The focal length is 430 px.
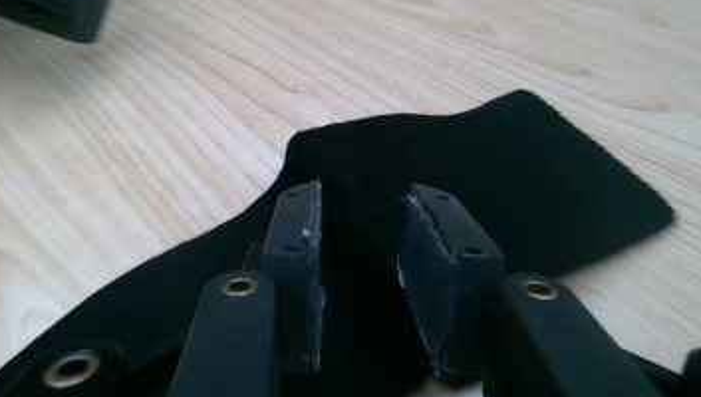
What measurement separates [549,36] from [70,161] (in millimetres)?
221

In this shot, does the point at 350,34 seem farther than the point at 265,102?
Yes

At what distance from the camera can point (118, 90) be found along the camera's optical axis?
19.4 centimetres

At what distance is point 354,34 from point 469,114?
0.250ft

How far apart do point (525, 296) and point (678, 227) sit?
0.117 metres

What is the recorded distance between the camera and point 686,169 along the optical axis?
163mm

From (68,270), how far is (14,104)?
0.102m

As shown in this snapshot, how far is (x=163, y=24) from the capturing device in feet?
0.733

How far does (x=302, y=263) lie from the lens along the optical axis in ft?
0.235

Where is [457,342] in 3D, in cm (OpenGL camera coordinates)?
(1.9, -2.5, -7.6)

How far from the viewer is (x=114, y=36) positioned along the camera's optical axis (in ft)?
0.715

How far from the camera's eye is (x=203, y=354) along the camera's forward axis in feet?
0.176

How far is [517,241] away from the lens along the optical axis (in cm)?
13.1

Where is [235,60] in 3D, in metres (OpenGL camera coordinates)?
(-0.055, 0.066, -0.205)

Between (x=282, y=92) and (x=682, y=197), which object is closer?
(x=682, y=197)

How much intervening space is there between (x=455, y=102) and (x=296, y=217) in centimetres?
12.4

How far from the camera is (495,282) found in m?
0.073

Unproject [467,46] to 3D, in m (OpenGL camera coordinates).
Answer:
(0.055, 0.072, -0.208)

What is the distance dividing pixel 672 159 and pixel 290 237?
0.523ft

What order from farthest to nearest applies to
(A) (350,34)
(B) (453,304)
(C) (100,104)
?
(A) (350,34) > (C) (100,104) > (B) (453,304)

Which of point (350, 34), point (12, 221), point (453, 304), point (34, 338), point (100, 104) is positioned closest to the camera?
point (453, 304)

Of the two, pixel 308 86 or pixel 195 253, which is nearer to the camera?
pixel 195 253

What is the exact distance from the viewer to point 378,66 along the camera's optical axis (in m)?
0.200
